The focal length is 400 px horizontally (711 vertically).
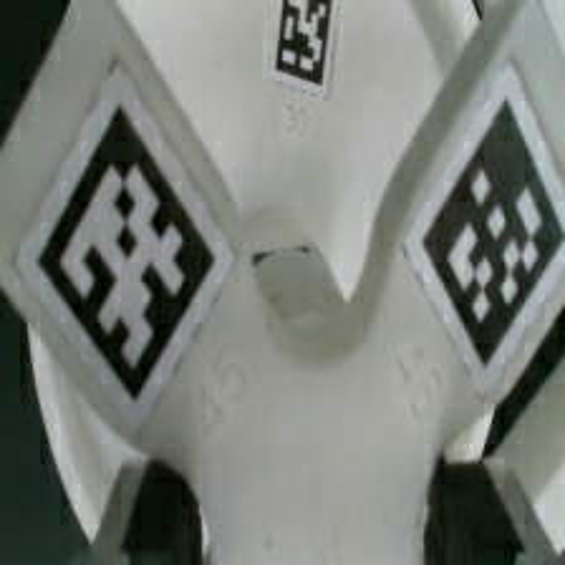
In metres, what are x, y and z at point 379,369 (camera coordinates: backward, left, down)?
(-0.073, -0.017, 0.009)

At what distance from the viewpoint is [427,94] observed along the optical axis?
0.176 metres

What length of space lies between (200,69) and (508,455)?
174 millimetres

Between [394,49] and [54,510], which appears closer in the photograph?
[394,49]

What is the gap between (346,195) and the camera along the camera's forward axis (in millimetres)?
182

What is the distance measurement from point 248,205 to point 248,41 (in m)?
0.040

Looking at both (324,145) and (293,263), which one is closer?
(293,263)

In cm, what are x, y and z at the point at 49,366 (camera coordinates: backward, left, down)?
(-17.2, 10.2, 2.2)

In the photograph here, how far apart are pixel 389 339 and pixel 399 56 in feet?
0.403

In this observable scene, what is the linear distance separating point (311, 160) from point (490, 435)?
0.119 metres

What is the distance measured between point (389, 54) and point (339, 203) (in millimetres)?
42

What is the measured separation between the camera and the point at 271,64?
0.172m

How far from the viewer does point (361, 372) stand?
0.238 ft

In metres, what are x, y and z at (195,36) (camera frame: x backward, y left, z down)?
(-0.168, 0.038, -0.057)

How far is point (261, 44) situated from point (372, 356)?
12.0 cm

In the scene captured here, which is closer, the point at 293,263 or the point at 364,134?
the point at 293,263

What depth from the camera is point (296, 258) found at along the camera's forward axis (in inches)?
6.22

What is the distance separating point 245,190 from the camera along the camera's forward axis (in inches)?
7.06

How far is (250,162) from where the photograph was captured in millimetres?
178

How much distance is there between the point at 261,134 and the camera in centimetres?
17.6

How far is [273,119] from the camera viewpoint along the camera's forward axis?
17.5 centimetres
